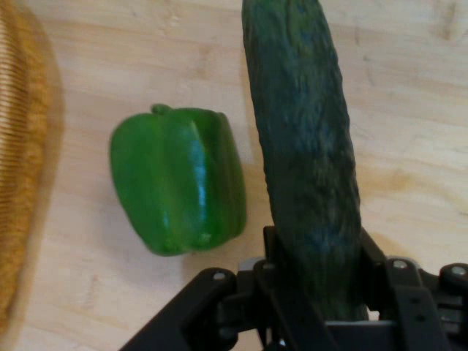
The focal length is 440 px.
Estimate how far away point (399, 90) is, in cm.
25.5
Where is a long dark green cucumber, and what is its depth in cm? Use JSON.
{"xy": [303, 147], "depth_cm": 13.9}
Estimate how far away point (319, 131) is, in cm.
13.8
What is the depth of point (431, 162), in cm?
24.8
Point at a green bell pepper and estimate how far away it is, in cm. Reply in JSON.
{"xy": [179, 190], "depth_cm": 22.8}
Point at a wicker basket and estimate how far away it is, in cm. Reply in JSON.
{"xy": [19, 147], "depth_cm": 27.4}
